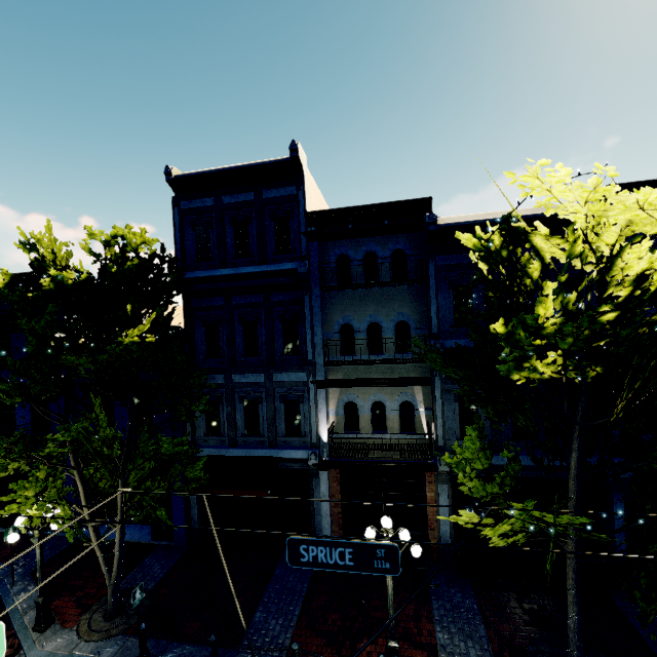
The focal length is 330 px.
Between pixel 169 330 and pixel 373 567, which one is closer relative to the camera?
pixel 373 567

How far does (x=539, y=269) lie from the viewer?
6570 mm

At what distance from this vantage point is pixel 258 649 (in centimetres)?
778

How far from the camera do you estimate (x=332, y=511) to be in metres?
11.7

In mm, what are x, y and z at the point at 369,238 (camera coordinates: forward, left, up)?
(11602, -1432, 3172)

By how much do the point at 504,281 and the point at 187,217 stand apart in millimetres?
11488

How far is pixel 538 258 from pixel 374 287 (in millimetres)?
5602

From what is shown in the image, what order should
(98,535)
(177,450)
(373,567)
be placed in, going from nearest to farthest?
(373,567) < (177,450) < (98,535)

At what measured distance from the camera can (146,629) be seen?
8.32 m

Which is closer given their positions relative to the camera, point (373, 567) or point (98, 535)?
point (373, 567)

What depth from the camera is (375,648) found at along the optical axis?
27.2ft

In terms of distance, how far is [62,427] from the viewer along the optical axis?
26.6 feet

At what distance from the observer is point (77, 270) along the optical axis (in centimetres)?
898

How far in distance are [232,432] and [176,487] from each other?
2748 millimetres

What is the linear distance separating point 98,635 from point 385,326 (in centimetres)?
1216

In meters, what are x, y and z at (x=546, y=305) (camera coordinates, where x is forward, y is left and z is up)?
(5.54, -3.68, 0.39)

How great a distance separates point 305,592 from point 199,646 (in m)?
3.07

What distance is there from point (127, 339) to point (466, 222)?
9.97 metres

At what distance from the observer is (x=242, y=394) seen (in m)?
12.4

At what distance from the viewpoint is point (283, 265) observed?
1179 centimetres

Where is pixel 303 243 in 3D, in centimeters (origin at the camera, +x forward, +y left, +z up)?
(1181, 90, 305)

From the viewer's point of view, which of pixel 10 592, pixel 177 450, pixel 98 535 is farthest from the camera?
pixel 10 592

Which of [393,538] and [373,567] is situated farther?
[393,538]
